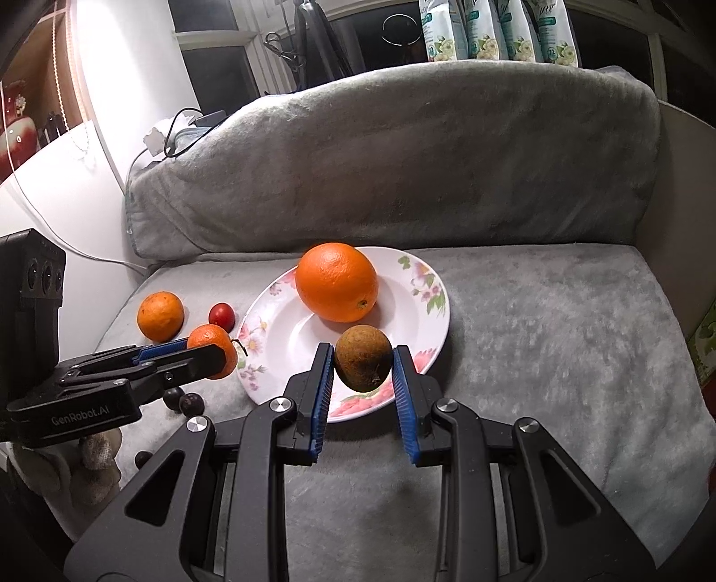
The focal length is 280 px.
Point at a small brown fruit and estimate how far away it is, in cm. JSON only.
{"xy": [363, 364], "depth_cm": 11.2}
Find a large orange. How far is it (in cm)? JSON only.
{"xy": [336, 282], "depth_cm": 20.8}
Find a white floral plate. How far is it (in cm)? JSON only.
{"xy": [277, 340], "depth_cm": 23.7}
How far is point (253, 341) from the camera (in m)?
0.227
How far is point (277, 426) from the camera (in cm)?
7.1
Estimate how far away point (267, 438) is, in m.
0.063
